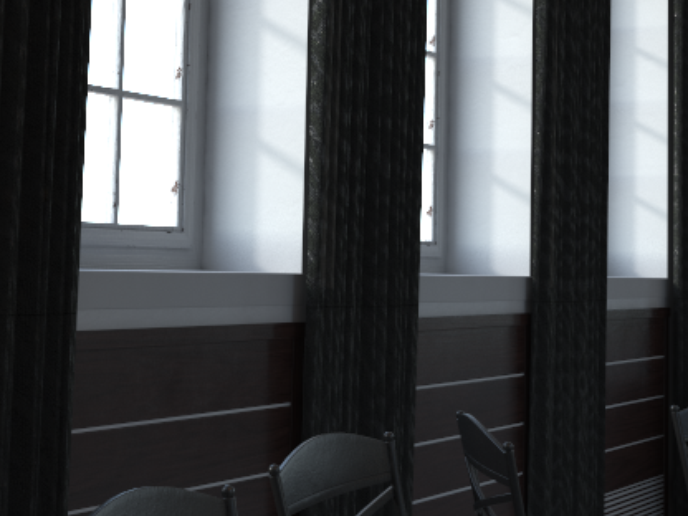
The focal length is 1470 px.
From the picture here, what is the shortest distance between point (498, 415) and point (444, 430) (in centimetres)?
42

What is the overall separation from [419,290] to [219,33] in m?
1.04

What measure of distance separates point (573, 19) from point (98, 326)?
9.10 ft

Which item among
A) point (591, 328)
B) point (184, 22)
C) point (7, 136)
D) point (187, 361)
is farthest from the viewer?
point (591, 328)

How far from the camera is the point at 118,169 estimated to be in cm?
384

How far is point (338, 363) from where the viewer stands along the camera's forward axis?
4041 millimetres

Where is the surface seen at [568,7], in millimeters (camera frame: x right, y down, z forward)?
(837, -935, 5427)

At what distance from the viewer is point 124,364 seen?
3.36 metres

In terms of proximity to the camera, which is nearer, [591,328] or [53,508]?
[53,508]

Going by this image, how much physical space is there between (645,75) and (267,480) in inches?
140

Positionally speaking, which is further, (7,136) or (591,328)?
(591,328)

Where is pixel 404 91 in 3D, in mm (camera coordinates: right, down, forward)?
(178, -490, 4300)

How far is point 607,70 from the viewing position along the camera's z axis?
5.76 metres

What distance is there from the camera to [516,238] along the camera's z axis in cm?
536

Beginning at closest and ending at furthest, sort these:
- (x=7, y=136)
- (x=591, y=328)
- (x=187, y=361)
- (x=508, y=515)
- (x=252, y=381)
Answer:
1. (x=7, y=136)
2. (x=187, y=361)
3. (x=252, y=381)
4. (x=508, y=515)
5. (x=591, y=328)

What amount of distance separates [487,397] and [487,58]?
128 cm

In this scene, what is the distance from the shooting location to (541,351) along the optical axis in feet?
17.4

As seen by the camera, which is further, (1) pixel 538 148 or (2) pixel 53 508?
(1) pixel 538 148

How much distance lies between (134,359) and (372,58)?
4.19ft

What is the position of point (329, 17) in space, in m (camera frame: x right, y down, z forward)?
(-0.04, -0.66, 3.97)

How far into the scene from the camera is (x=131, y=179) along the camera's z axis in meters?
3.93

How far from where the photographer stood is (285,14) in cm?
405

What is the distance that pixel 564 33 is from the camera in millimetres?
5402
